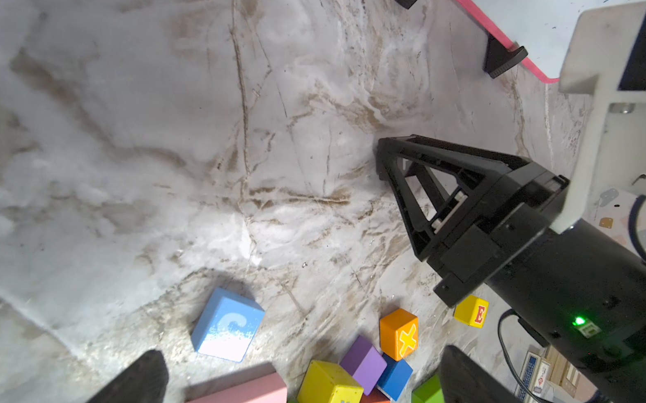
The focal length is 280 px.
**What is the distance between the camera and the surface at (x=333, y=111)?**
19.4 centimetres.

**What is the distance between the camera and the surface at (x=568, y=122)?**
45.3 centimetres.

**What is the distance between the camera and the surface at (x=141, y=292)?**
13.5 centimetres.

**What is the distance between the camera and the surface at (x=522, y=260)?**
14.7 centimetres.

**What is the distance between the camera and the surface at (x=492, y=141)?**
32.8 centimetres.

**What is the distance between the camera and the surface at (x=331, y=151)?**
19.7 centimetres.

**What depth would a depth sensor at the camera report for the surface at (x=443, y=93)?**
26.5 centimetres.

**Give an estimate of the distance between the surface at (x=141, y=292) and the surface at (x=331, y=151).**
13.9 centimetres.

